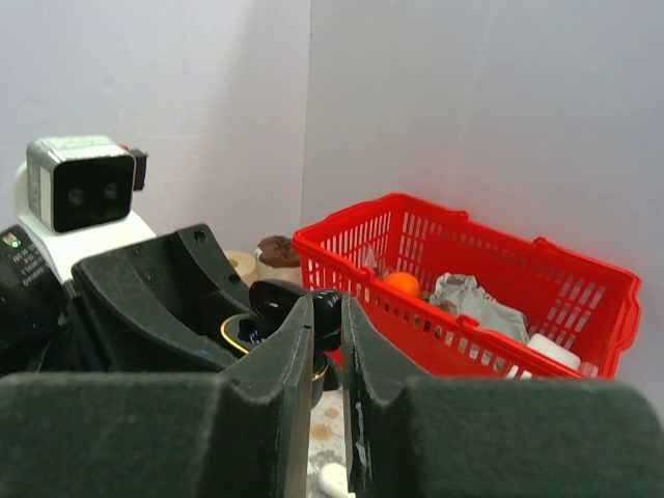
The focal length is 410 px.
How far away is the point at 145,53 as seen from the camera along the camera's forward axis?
66.0 centimetres

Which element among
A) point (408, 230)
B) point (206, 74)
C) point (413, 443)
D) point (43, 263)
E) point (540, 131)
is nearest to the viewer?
point (413, 443)

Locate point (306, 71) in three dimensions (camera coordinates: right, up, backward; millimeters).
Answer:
(-58, 408, -908)

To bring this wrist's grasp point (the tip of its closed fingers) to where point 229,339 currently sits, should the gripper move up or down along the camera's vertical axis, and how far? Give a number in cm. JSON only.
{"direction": "down", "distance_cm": 1.9}

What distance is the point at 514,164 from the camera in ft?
2.271

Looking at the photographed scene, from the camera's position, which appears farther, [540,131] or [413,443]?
[540,131]

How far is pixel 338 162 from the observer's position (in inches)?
37.13

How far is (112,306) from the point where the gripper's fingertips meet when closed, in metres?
0.098

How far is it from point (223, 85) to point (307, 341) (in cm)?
78.4

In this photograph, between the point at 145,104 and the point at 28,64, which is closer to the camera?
the point at 28,64

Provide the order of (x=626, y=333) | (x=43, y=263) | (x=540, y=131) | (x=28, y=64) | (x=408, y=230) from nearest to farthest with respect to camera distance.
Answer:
(x=43, y=263) < (x=626, y=333) < (x=28, y=64) < (x=540, y=131) < (x=408, y=230)

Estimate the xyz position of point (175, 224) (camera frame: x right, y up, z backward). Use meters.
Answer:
(-0.317, 0.059, -0.823)

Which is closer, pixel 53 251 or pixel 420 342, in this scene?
pixel 53 251

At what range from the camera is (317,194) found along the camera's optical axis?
40.05 inches

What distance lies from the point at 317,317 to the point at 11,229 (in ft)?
0.683

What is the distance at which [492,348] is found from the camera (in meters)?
0.458

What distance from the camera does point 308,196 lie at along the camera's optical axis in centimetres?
104.2

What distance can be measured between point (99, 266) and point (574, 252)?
694 mm

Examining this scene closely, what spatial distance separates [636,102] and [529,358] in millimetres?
409

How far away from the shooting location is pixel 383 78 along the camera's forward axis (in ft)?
2.631

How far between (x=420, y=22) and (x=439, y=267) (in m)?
0.451

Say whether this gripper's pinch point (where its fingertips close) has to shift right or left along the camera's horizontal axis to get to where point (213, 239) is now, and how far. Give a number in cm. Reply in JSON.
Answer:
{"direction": "left", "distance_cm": 6.7}

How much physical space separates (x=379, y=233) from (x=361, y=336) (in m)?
0.726

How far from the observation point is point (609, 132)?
0.592 metres

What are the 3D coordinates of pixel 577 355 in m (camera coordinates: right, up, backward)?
(0.396, -0.164, -0.652)

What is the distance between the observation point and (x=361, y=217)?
749mm

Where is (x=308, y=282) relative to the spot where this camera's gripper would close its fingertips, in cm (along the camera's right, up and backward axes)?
(-3.6, -2.7, -50.0)
